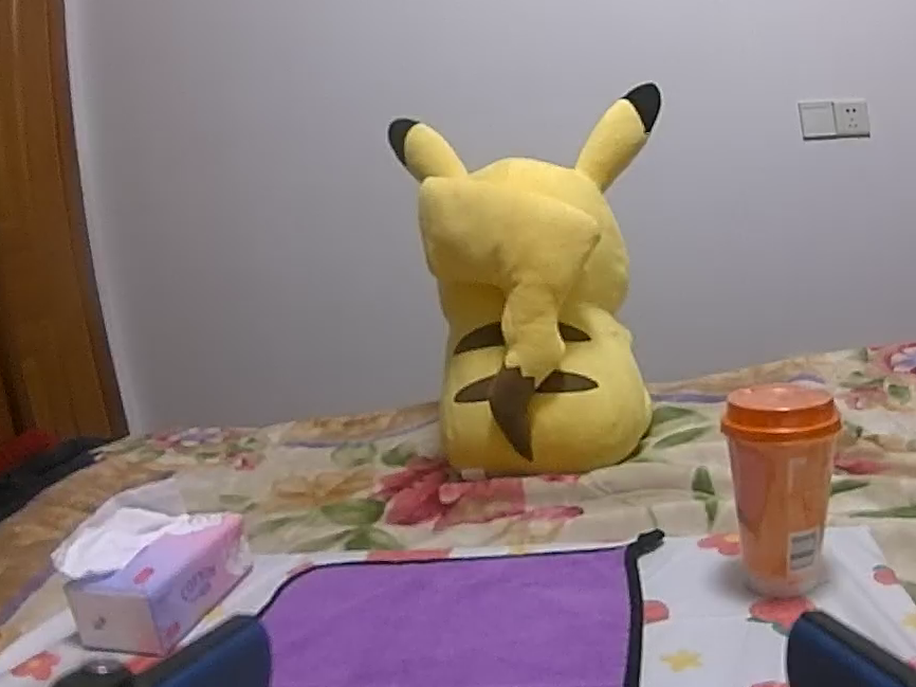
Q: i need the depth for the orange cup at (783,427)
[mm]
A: It's about 481mm away.
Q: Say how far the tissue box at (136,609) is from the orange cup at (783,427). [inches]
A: Around 18.6in.
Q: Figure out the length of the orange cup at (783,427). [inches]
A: About 5.7in.
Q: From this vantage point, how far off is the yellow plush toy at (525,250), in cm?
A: The depth is 79.0cm.
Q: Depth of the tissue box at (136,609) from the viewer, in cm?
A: Looks like 51.7cm.
